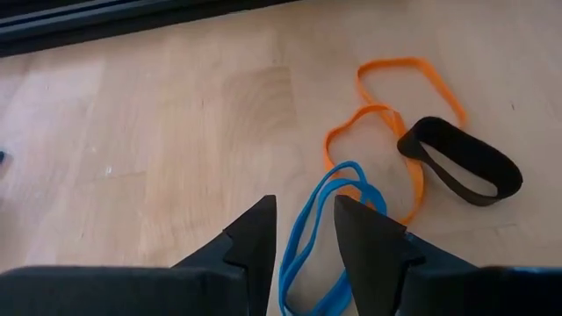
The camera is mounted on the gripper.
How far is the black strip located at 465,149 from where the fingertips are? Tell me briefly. Around 8.6 cm, I'd say.
